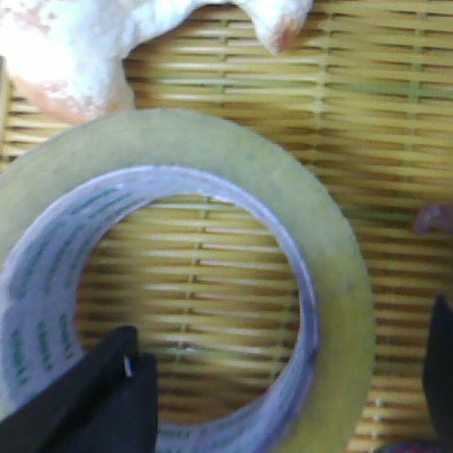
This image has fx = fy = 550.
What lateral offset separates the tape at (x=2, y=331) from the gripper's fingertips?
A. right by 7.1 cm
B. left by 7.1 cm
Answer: B
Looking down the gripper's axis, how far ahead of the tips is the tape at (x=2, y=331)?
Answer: 2.1 cm.
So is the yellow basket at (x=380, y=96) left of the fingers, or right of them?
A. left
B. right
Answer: B
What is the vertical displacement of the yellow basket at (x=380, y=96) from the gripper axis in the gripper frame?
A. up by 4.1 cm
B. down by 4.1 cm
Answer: A
